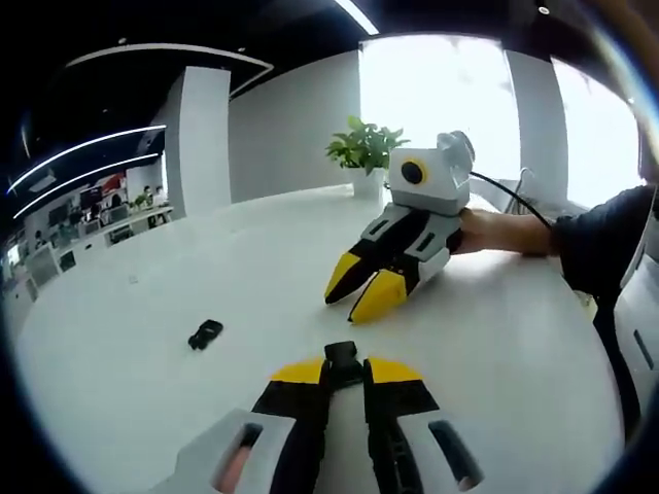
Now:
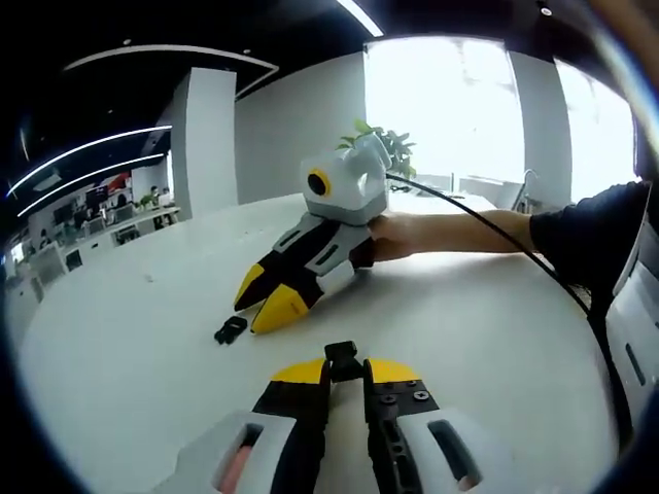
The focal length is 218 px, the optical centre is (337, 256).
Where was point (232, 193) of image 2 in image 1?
[225, 193]
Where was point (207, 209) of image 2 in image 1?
[201, 208]
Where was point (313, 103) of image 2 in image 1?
[307, 101]
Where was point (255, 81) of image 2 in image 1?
[250, 80]
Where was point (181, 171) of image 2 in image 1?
[175, 171]
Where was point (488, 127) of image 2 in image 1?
[483, 124]
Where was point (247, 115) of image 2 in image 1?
[241, 115]
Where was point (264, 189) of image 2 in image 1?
[258, 188]
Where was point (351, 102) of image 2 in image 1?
[345, 100]
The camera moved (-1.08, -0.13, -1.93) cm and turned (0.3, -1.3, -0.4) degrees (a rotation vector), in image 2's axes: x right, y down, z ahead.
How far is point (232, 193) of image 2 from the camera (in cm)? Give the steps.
In image 1: (225, 193)
Lens distortion: too large to triangulate
Depth by eye ≈ 324.0 cm
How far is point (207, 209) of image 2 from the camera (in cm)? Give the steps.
In image 1: (201, 208)
Lens distortion: too large to triangulate
Depth by eye ≈ 287.6 cm
